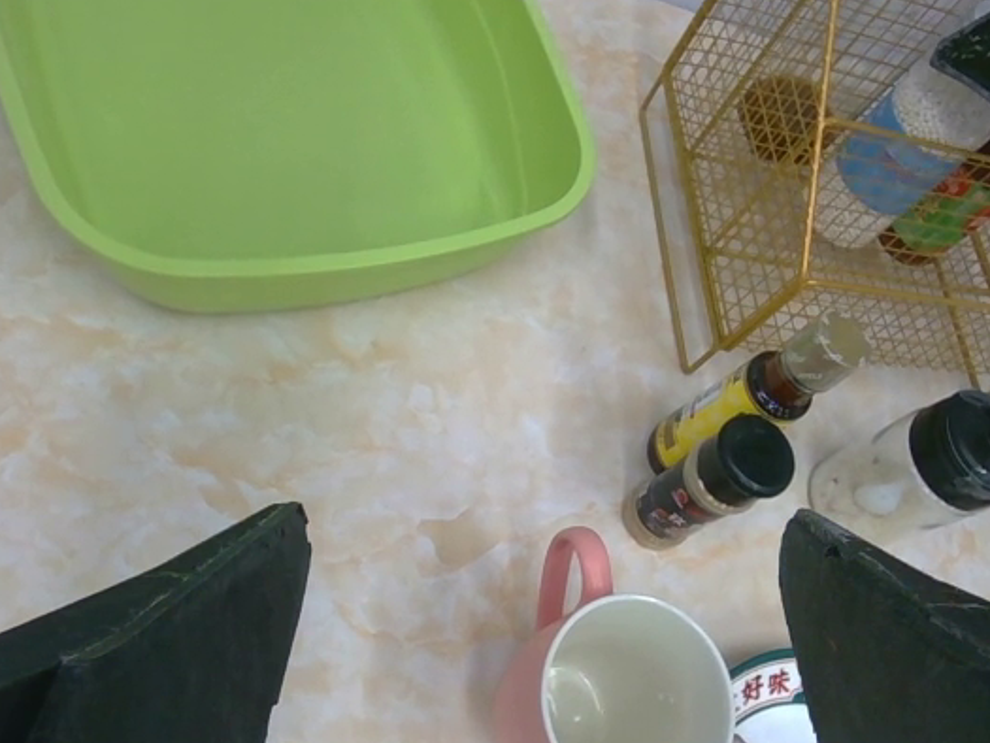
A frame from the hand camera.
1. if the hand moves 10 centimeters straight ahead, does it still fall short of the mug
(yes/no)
no
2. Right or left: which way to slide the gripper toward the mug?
right
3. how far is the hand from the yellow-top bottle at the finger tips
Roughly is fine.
roughly 26 centimeters
